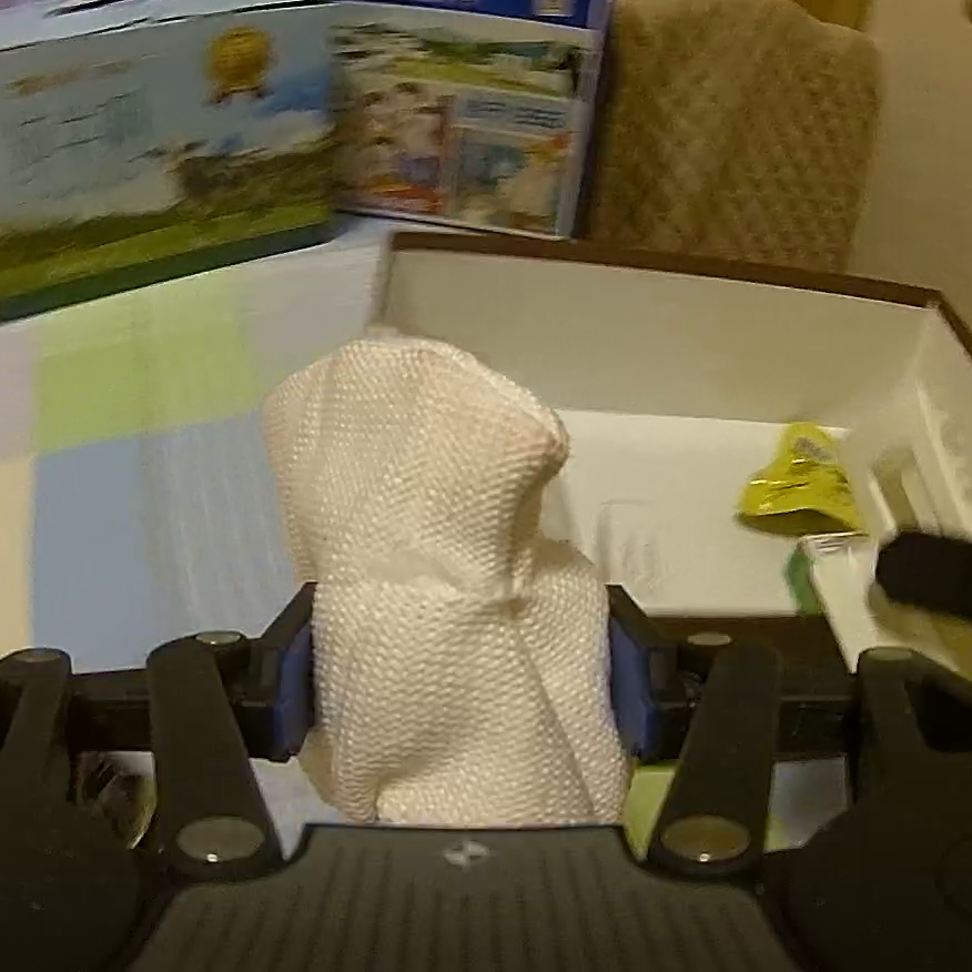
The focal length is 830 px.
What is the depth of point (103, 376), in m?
0.503
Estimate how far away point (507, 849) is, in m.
0.060
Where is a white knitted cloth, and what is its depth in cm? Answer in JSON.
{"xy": [461, 628], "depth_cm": 11.7}
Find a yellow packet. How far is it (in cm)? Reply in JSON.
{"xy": [799, 493], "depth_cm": 45.0}
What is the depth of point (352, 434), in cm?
13.5
